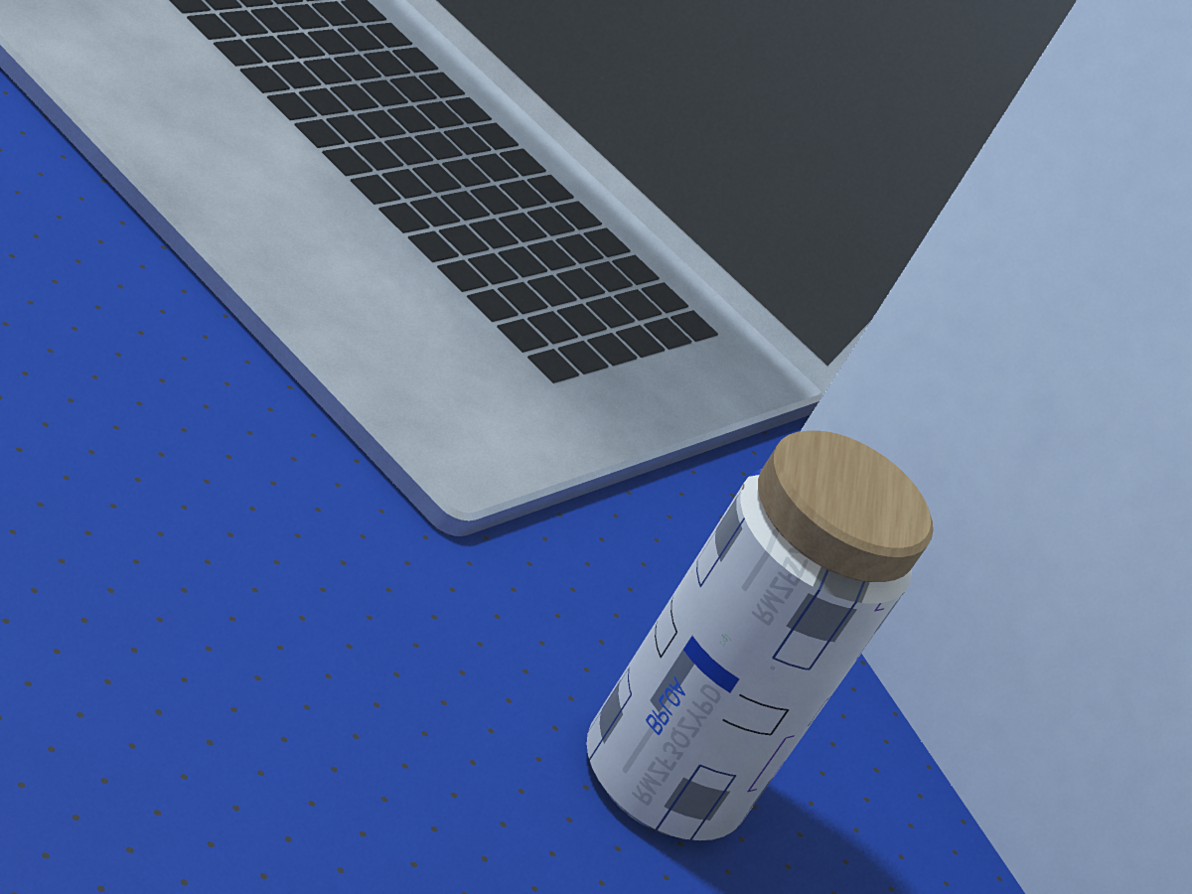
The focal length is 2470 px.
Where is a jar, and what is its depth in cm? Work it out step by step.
Pixel: (759, 635)
Edges: (628, 815), (882, 455)
Size in pixels = √((882 - 628)² + (815 - 455)²) = 441 px
Physical size ≈ 14.7 cm
Depth = focal length · physical size / size in pixels = 2470 · 14.7 / 441 = 82.3 cm
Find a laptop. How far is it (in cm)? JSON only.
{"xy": [536, 203], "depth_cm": 107.9}
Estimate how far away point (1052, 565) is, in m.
0.878
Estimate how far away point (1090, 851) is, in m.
0.864
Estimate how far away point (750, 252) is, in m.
1.089
